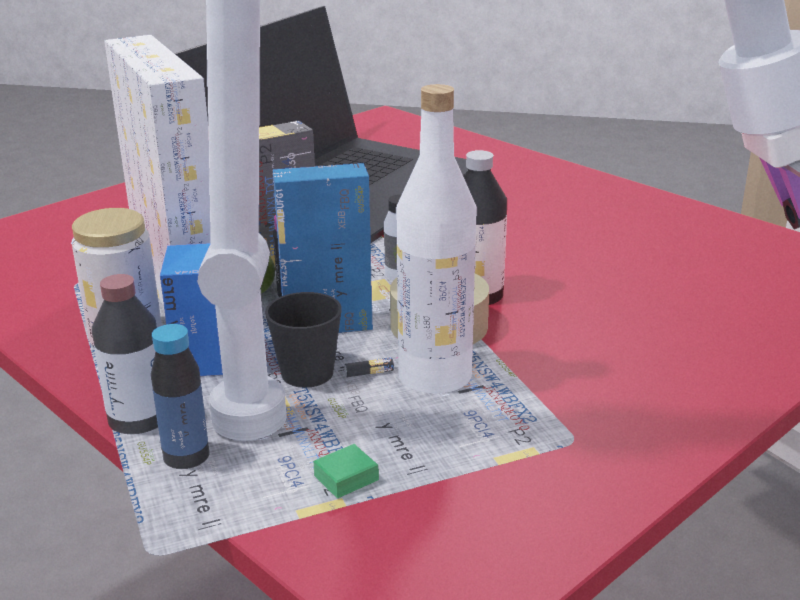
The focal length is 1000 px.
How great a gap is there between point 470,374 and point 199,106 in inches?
15.24

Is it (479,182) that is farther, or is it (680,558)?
(680,558)

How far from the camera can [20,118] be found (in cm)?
426.0

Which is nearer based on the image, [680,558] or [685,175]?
[680,558]

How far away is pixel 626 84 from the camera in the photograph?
4.113m

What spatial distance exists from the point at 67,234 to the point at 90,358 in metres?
0.346

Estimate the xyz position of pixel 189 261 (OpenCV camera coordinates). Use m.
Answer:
(-0.212, -0.039, 1.009)

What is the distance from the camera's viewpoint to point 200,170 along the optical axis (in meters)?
1.044

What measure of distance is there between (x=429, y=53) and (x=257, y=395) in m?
3.490

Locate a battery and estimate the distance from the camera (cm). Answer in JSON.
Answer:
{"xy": [369, 367], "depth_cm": 103.3}

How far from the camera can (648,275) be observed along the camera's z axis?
1237 millimetres

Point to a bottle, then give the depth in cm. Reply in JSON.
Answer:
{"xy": [436, 258], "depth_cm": 93.8}

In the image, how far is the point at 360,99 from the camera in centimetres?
438.7

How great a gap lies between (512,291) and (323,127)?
0.537 m

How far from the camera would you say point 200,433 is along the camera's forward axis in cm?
89.8

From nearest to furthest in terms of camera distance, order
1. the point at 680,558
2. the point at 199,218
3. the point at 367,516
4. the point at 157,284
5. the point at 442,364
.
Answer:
the point at 367,516 → the point at 442,364 → the point at 199,218 → the point at 157,284 → the point at 680,558

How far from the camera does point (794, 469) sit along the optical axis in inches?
82.61

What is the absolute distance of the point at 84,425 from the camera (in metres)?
0.980

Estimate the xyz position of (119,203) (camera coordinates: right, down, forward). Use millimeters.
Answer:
(-408, -140, 1458)
